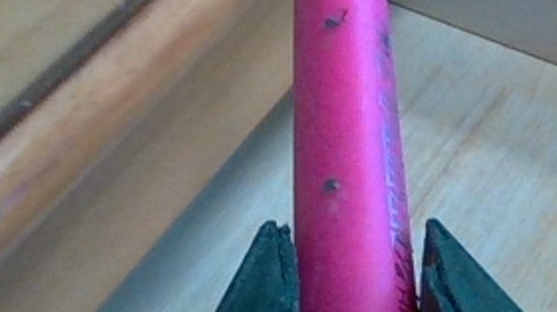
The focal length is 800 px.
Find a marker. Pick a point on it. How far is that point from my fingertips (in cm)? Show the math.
Where the fingertips would meet: pixel (336, 269), depth ≈ 10.2 cm
Marker: pixel (345, 213), depth ≈ 9.5 cm
Forward = object depth − fingertip depth = 9.5 − 10.2 = -0.7 cm
Right of the fingertips ≈ 0.1 cm
Down from the fingertips ≈ -0.8 cm
Distance = √(forward² + right² + down²) = √((-0.7)² + 0.1² + (-0.8)²) = 1.1 cm
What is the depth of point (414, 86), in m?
0.426
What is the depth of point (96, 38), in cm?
18.0
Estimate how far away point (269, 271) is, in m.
0.086
